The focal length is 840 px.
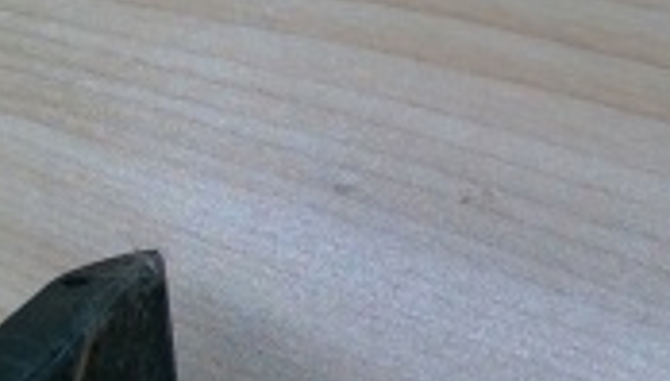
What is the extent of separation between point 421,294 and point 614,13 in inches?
2.27

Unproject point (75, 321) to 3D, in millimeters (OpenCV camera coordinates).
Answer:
(-22, 11, 75)

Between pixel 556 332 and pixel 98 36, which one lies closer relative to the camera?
pixel 556 332

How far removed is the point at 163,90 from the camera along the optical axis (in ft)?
0.43

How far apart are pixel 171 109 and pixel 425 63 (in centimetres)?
3.8

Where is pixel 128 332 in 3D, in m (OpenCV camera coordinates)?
(-0.019, 0.013, 0.080)

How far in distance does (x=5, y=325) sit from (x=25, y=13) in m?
0.08

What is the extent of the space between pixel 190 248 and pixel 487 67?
0.05 metres

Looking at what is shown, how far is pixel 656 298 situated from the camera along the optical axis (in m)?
0.10

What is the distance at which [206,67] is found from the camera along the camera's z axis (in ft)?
0.43

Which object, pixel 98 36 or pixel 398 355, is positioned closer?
pixel 398 355

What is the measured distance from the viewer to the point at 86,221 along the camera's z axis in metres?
0.12

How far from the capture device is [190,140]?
0.410ft

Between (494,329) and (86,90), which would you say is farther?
(86,90)

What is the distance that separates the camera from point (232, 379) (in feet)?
0.34

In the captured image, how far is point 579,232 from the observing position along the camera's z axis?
111mm

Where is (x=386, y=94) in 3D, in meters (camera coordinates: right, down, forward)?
(0.008, -0.014, 0.126)

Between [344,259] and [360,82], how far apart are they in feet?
0.10

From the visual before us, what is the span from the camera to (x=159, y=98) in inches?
5.10

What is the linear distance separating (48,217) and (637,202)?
81 millimetres

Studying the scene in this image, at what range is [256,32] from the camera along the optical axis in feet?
0.44
